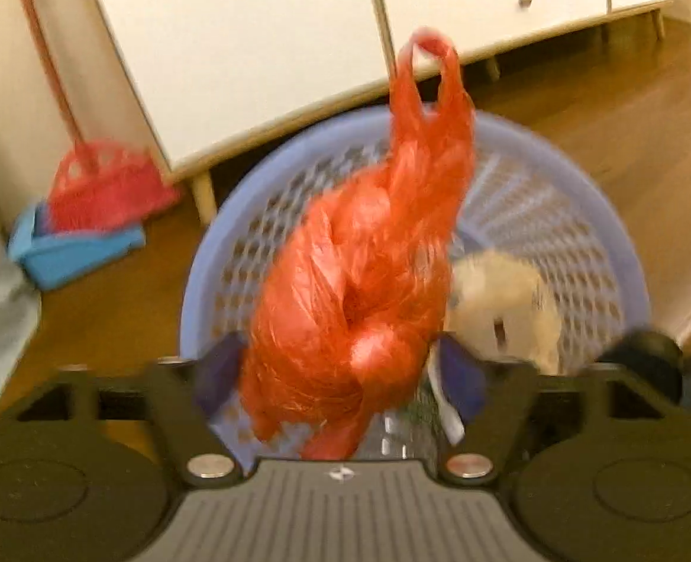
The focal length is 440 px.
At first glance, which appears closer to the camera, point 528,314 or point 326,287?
point 326,287

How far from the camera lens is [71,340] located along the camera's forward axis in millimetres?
582

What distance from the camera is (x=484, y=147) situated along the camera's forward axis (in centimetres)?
19.5

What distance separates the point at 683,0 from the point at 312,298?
1820 millimetres

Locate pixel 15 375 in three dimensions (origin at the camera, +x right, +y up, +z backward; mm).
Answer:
(-522, -167, -551)

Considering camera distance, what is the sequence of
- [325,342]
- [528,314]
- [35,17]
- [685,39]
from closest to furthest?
[325,342], [528,314], [35,17], [685,39]

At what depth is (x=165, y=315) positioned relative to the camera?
576 millimetres

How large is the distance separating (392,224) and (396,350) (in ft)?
0.137

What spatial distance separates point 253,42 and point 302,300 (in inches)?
21.27

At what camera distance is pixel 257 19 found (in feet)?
1.743

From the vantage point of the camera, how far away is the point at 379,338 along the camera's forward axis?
0.142 meters

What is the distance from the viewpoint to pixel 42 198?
77.6 centimetres

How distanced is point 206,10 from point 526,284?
1.744 feet

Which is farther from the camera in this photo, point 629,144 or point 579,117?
point 579,117

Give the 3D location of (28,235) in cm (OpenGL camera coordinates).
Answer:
(-59.3, 6.8, -66.9)

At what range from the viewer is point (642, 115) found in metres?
0.681

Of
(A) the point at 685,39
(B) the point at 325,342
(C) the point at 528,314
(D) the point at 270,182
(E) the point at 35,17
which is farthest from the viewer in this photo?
(A) the point at 685,39

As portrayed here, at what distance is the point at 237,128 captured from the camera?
614 mm

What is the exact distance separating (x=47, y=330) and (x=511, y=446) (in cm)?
76.0

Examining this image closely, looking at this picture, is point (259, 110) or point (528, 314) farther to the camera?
point (259, 110)

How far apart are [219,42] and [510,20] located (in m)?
0.534

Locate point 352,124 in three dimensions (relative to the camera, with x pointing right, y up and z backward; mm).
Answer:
(3, 72, -197)

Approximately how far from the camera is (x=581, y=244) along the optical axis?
0.207 metres
